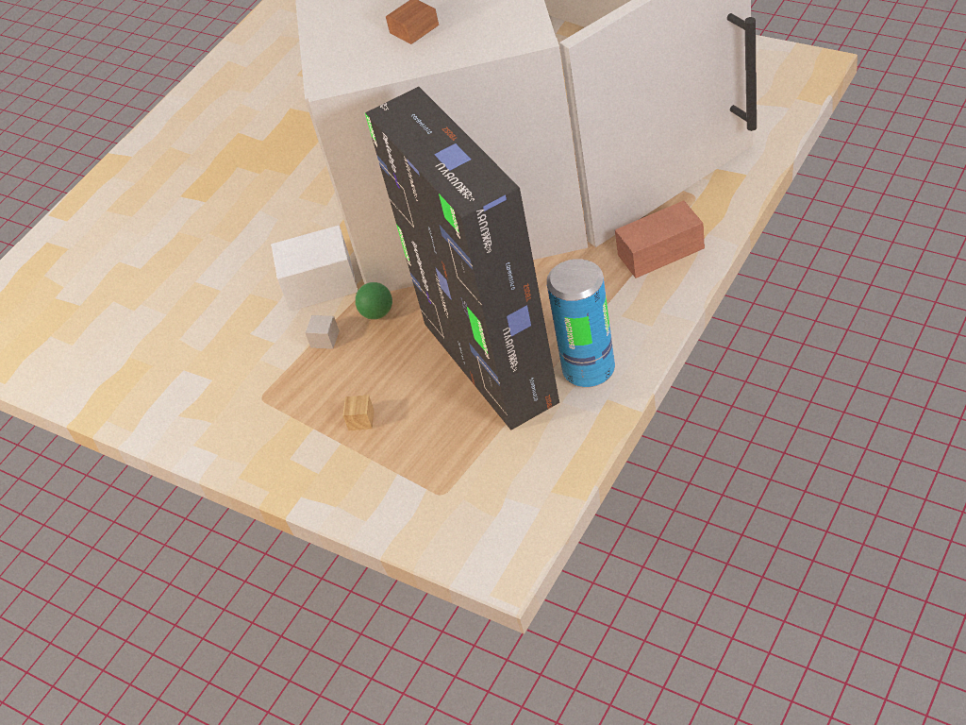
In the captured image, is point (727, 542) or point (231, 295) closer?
point (231, 295)

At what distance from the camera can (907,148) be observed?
8.071ft

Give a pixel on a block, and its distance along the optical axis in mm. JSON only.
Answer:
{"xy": [412, 21], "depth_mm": 1313}

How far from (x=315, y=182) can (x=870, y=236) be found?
3.647 ft

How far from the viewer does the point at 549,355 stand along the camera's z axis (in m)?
1.293

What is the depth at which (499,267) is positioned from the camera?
3.881 feet

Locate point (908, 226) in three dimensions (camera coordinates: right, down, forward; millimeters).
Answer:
(726, -232, 2336)

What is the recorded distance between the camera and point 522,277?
120.5cm

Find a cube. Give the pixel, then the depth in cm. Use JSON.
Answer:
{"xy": [358, 413], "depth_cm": 134.9}

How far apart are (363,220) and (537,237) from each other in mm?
188

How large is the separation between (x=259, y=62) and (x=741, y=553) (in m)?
0.957

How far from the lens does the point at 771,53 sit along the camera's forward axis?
165.0cm

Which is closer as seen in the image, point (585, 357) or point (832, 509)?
point (585, 357)

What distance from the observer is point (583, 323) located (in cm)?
128.0

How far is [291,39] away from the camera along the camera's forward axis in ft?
6.008

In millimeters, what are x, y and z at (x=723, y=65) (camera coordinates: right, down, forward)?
(251, -310, 1433)

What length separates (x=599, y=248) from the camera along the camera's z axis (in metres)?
1.479

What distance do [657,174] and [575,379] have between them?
0.270 metres
